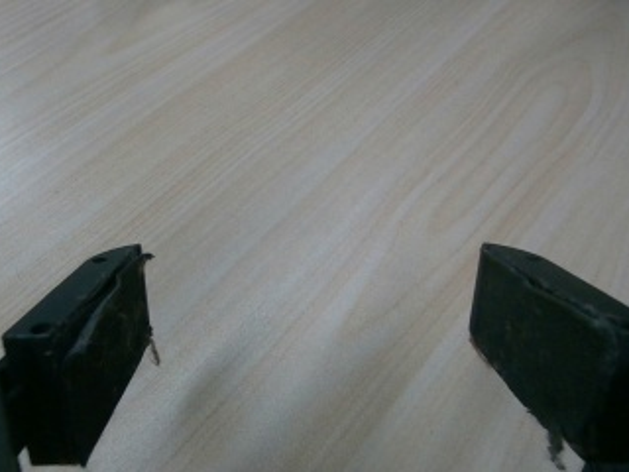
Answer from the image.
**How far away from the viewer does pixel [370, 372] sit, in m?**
~0.125 m.

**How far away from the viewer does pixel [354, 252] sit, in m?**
~0.148 m.

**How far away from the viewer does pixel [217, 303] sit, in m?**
~0.135 m.

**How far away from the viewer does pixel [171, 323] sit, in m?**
~0.131 m.

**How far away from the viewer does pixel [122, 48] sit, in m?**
~0.213 m.

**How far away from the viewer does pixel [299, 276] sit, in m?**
~0.142 m.

